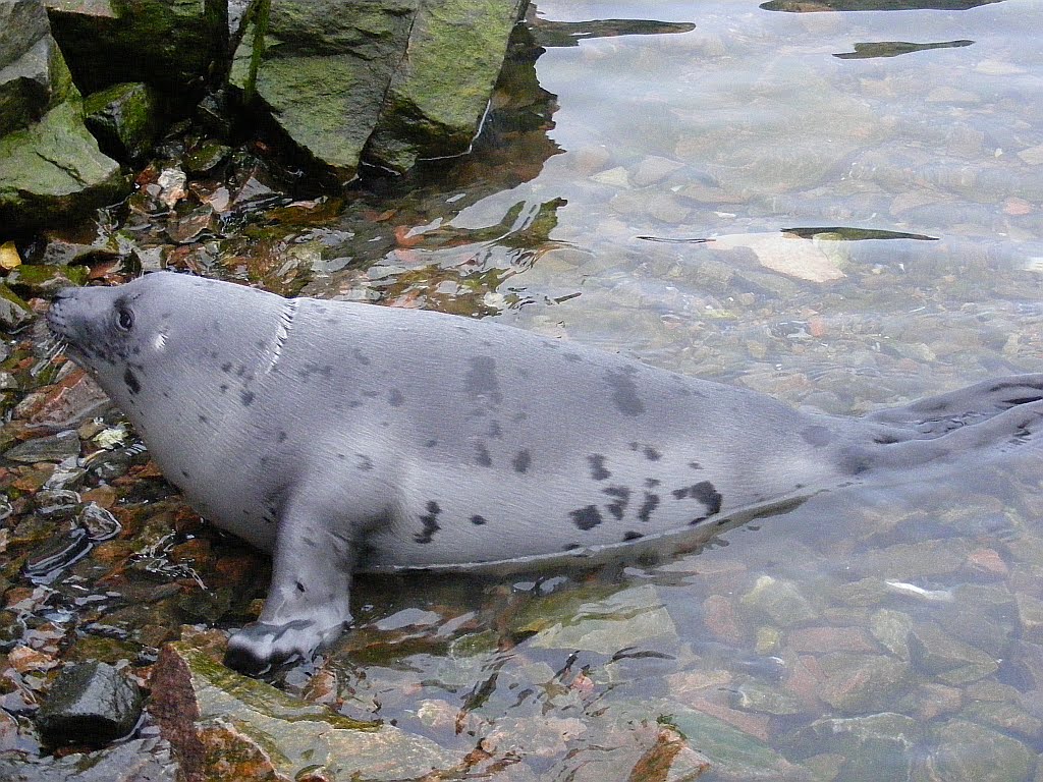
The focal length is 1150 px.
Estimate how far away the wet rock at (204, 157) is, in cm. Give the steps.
Endpoints: (187, 172), (225, 144)
Physical span: about 25.5 cm
Apparent span = sqrt((225 - 187)^2 + (172 - 144)^2) = 47 px
Distance from the camera = focal length * physical span / apparent span = 1150 * 25.5 / 47 = 623.9 cm
